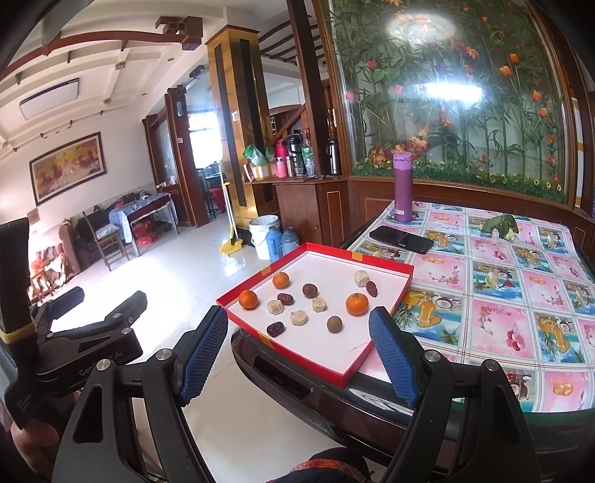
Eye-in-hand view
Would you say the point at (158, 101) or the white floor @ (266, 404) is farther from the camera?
The point at (158, 101) is the more distant one.
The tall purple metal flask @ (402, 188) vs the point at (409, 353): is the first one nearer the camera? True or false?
False
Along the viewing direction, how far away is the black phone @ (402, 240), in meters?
About 0.545 meters.
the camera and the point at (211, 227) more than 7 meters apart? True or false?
False
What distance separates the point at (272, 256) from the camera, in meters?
About 2.049 meters.
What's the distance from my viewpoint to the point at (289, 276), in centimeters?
46.9 centimeters, roughly.
